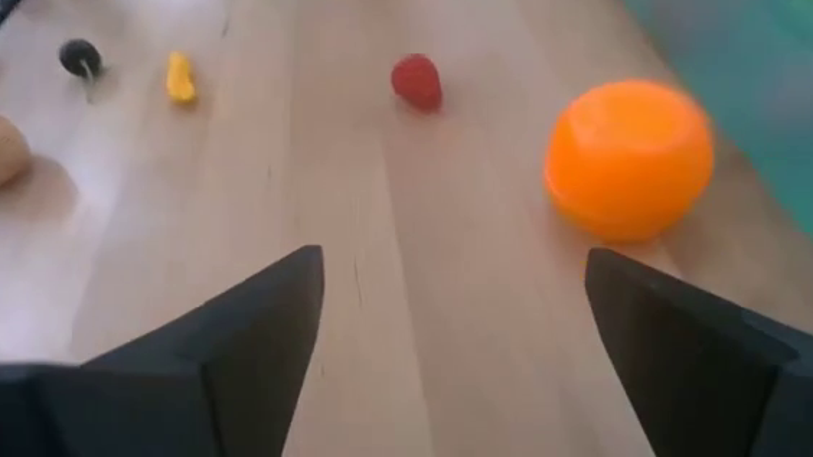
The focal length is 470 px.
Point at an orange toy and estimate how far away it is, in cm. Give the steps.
Location: (630, 144)
Opposite edges: (582, 227), (674, 89)
Span in pixels = √((674 - 582)² + (227 - 89)²) = 166 px
True span ≈ 5.6 cm
Depth = focal length · true span / span in pixels = 470 · 5.6 / 166 = 15.9 cm
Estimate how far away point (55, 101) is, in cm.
32.1
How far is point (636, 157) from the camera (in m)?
0.147
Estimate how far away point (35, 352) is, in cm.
19.4
